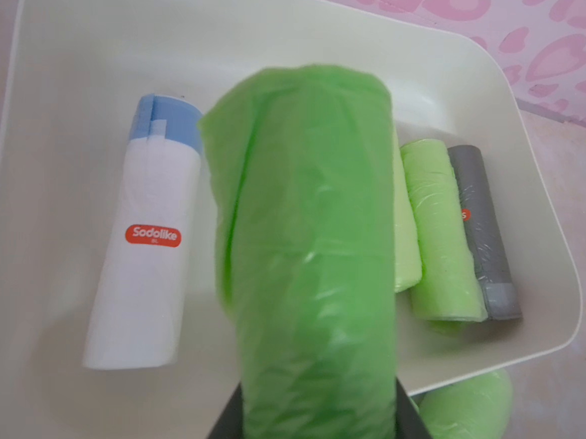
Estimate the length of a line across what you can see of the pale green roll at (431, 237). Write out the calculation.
Real span: about 13.6 cm
Opposite edges: (410, 142), (451, 320)
Apparent span = sqrt((451 - 410)^2 + (320 - 142)^2) = 183 px
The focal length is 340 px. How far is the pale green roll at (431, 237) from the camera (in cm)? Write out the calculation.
Depth = focal length * real span / apparent span = 340 * 13.6 / 183 = 25.3 cm
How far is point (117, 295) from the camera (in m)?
0.17
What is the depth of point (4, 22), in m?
0.23
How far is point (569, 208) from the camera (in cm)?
42.1
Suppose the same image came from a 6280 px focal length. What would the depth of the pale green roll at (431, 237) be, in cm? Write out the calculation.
Depth = focal length * real span / apparent span = 6280 * 13.6 / 183 = 466.7 cm
